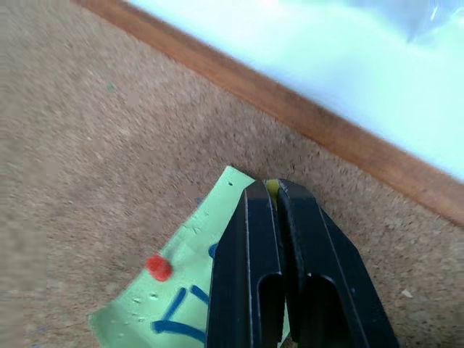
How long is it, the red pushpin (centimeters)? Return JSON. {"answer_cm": 1.1}
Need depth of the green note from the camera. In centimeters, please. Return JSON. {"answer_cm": 9.8}
